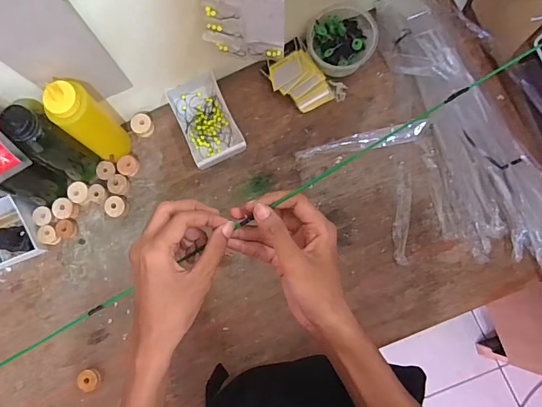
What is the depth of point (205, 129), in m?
0.67
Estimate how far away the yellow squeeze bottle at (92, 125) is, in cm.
61.6
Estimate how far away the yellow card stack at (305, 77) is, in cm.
66.5
